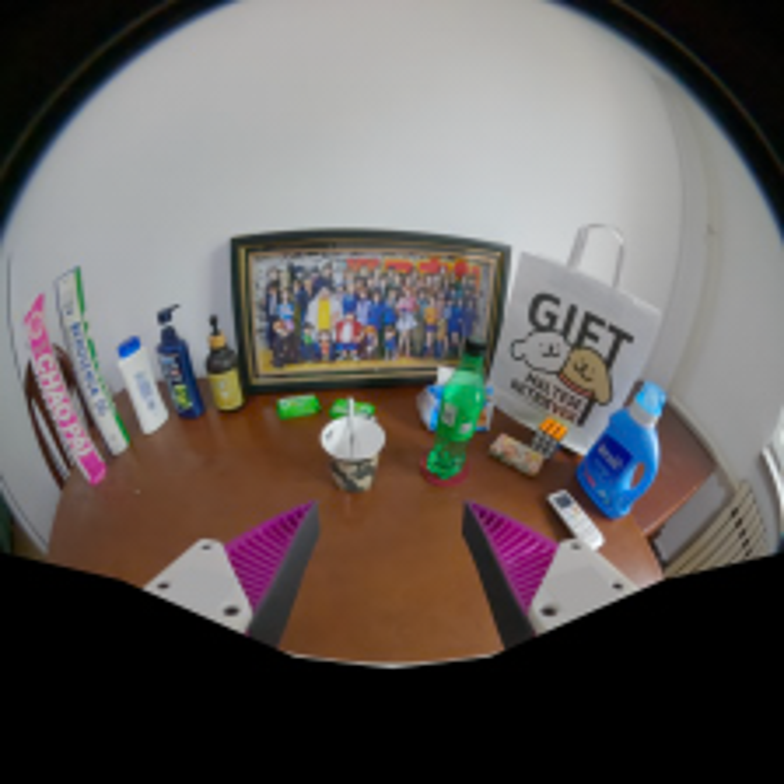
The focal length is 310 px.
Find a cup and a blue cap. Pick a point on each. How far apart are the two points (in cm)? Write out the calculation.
Cup: at (351, 446), depth ≈ 48.3 cm
Blue cap: at (134, 348), depth ≈ 42.9 cm
Difference across the image ≈ 47.1 cm
Depth difference = 48.3 − 42.9 = 5.4 cm
Straight-line distance = √(difference across the image² + depth difference²) = √(47.1² + 5.4²) = 47.4 cm
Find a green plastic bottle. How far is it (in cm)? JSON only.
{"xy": [463, 393], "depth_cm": 40.5}
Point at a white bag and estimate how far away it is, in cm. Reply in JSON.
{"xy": [572, 348], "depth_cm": 51.1}
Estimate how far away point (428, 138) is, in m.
0.498
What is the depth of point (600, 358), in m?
0.473
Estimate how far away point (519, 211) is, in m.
0.635
